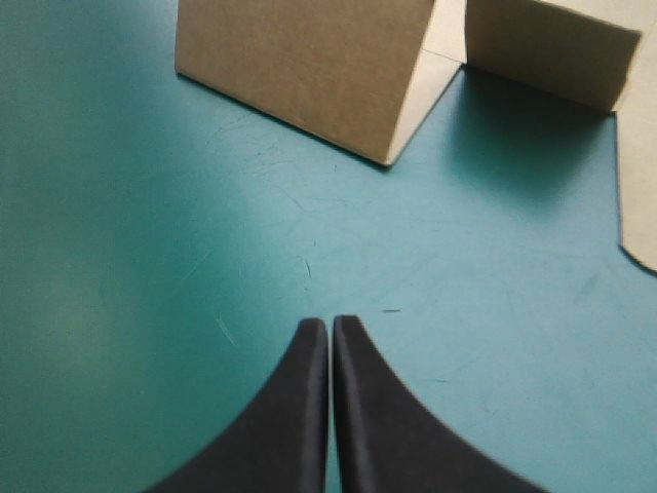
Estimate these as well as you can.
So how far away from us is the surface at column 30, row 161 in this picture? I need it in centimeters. 34.2 centimeters.
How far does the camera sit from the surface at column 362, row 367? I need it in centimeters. 9.1 centimeters.
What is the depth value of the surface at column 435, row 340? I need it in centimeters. 25.6 centimeters.
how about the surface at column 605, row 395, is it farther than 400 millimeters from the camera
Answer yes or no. No.
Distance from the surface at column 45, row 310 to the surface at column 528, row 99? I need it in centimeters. 31.7 centimeters.
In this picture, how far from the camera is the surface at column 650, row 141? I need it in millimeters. 305 millimeters.
